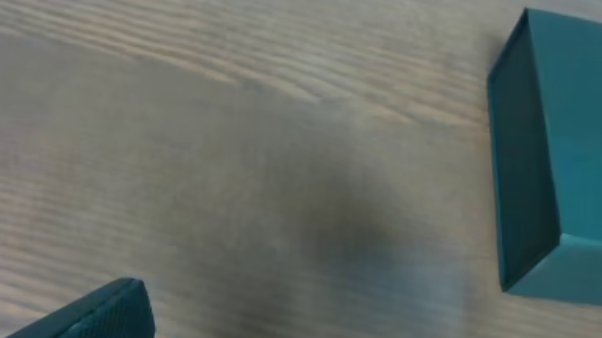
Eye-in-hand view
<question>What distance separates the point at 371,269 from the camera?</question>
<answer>31.7 cm.</answer>
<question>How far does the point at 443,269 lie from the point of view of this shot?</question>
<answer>31.9 cm.</answer>
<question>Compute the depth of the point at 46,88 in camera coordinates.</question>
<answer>37.0 cm.</answer>
